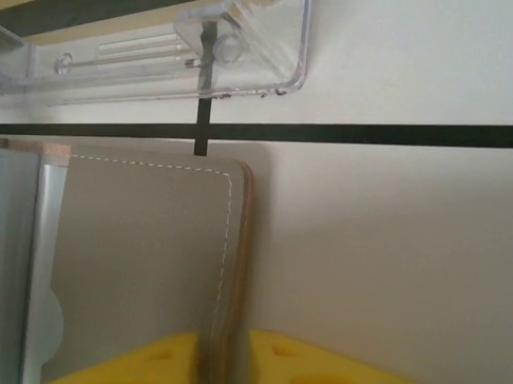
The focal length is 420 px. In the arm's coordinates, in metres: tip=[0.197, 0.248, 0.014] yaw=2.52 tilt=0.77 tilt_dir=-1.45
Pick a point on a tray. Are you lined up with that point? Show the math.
Tray: pixel (247, 36)
Going straight down, the gripper lands at: (224, 352)
Offset right in the image ≈ 0.006 m
Offset up in the image ≈ 0.072 m
Image right, in the arm's axes = (cos(yaw), sin(yaw)) = (cos(2.52), sin(2.52)) = (-0.813, 0.582)
Image up, in the arm's axes = (-sin(yaw), cos(yaw)) = (-0.582, -0.813)
Move = offset right · image right + offset up · image up = 0.006 · (-0.813, 0.582) + 0.072 · (-0.582, -0.813) = (-0.047, -0.055) m
Goal = tip + move = (0.197, 0.248) + (-0.047, -0.055) = (0.150, 0.193) m
Length of the move = √((-0.047)² + (-0.055)²) = 0.072 m
Lined up (within 0.02 m)? 0.072 ≥ 0.02, so no
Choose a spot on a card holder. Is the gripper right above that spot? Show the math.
Card holder: pixel (141, 257)
Going straight down, the gripper lands at: (224, 352)
Offset right in the image ≈ -0.021 m
Offset up in the image ≈ 0.021 m
Image right, in the arm's axes = (cos(yaw), sin(yaw)) = (cos(2.52), sin(2.52)) = (-0.813, 0.582)
Image up, in the arm's axes = (-sin(yaw), cos(yaw)) = (-0.582, -0.813)
Move = offset right · image right + offset up · image up = -0.021 · (-0.813, 0.582) + 0.021 · (-0.582, -0.813) = (0.005, -0.029) m
Goal = tip + move = (0.197, 0.248) + (0.005, -0.029) = (0.202, 0.219) m
Length of the move = √(0.005² + (-0.029)²) = 0.029 m
Lined up (within 0.02 m)? 0.029 ≥ 0.02, so no
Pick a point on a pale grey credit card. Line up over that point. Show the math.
Pale grey credit card: pixel (46, 247)
Going straight down, the gripper lands at: (224, 352)
Offset right in the image ≈ -0.062 m
Offset up in the image ≈ 0.022 m
Image right, in the arm's axes = (cos(yaw), sin(yaw)) = (cos(2.52), sin(2.52)) = (-0.813, 0.582)
Image up, in the arm's axes = (-sin(yaw), cos(yaw)) = (-0.582, -0.813)
Move = offset right · image right + offset up · image up = -0.062 · (-0.813, 0.582) + 0.022 · (-0.582, -0.813) = (0.038, -0.054) m
Goal = tip + move = (0.197, 0.248) + (0.038, -0.054) = (0.235, 0.194) m
Length of the move = √(0.038² + (-0.054)²) = 0.066 m
Lined up to begin with (within 0.02 m)? 0.066 ≥ 0.02, so no
